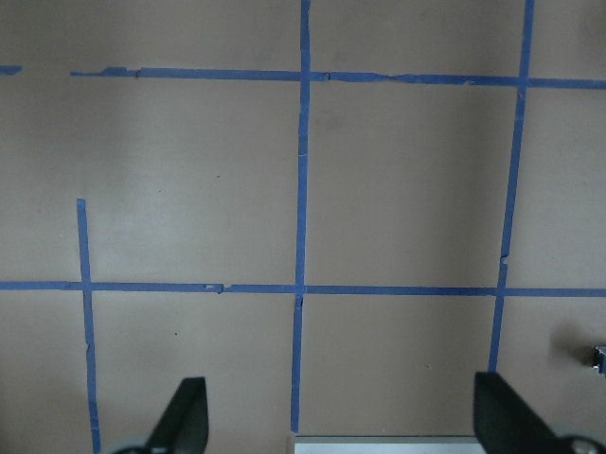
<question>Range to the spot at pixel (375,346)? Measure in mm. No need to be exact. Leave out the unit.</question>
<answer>531</answer>
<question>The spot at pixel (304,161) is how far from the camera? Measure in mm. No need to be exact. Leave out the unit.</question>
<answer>490</answer>
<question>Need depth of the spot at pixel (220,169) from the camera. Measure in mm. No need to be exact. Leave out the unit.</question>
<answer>490</answer>
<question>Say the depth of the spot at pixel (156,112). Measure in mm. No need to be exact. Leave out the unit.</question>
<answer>478</answer>
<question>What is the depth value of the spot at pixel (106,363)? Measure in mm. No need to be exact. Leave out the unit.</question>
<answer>528</answer>
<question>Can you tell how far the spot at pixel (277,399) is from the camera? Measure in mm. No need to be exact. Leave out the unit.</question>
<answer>541</answer>
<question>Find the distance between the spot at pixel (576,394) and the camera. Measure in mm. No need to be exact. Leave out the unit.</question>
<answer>548</answer>
